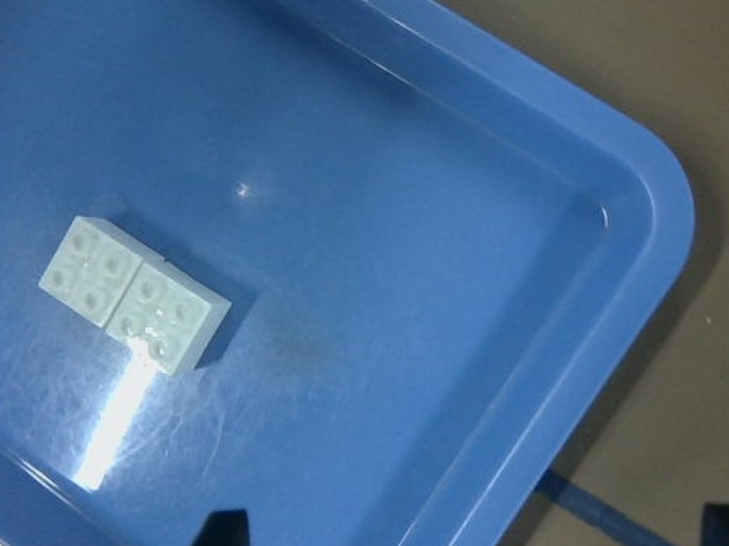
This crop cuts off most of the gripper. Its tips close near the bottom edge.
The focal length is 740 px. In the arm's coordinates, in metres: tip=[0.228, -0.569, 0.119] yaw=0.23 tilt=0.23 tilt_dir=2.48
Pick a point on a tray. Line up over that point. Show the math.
Tray: at (439, 238)
Where the gripper would land: (494, 449)
Offset right in the picture: about -0.019 m
Offset up in the picture: about 0.075 m
Picture right, in the arm's axes = (cos(yaw), sin(yaw)) = (cos(0.23), sin(0.23)) = (0.974, 0.228)
Picture up, in the arm's axes = (-sin(yaw), cos(yaw)) = (-0.228, 0.974)
Move = offset right * picture right + offset up * picture up = -0.019 * (0.974, 0.228) + 0.075 * (-0.228, 0.974) = (-0.036, 0.069) m
Goal = tip + move = (0.228, -0.569) + (-0.036, 0.069) = (0.192, -0.500) m
Length of the move = sqrt((-0.036)^2 + 0.069^2) = 0.078 m
Lined up before moving (within 0.02 m)? 0.078 >= 0.02, so no
